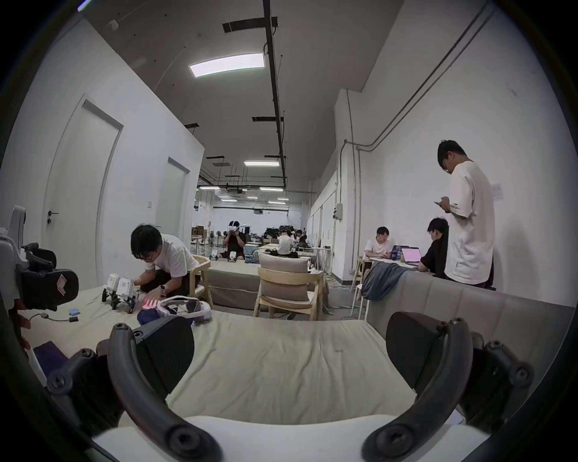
From this vantage point, how far off is the spot at (222, 230) in feet?
25.4
What distance separates the spot at (248, 282) from the camera in feet?
6.4
I want to know how far the spot at (382, 188) is from the camera. Use feet.
10.4
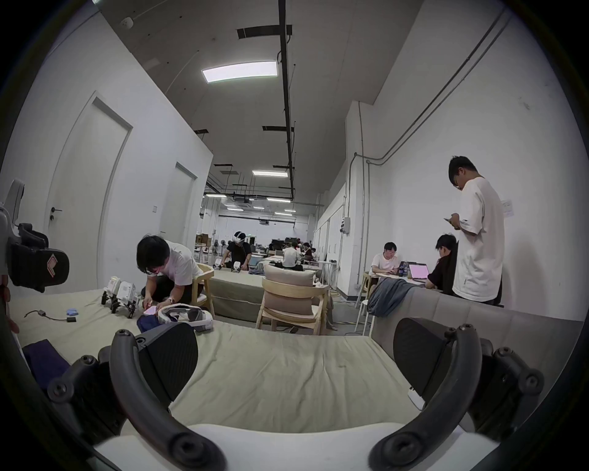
From this vantage point, how far off is the spot at (368, 109) in feet?
12.6
What distance separates the spot at (184, 158) from the camera in feet?
8.9
I want to know how far the spot at (260, 280) is from the camera. Use feet.
7.8
